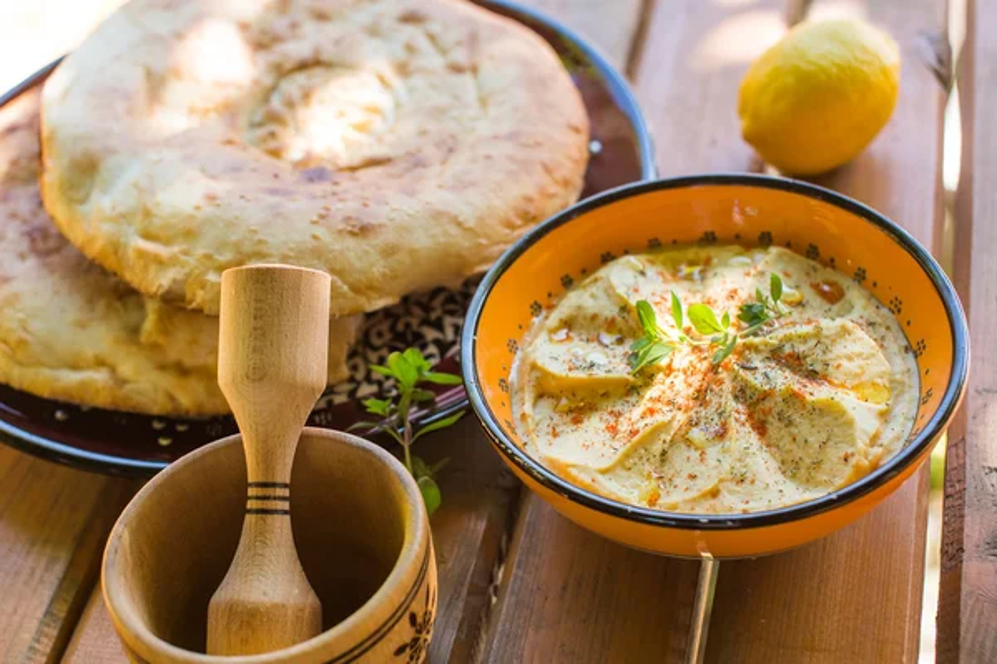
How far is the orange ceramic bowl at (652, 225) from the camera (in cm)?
71.6
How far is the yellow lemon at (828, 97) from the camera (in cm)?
82.0
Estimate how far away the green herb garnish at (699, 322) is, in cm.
70.7
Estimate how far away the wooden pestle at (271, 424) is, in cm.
64.4
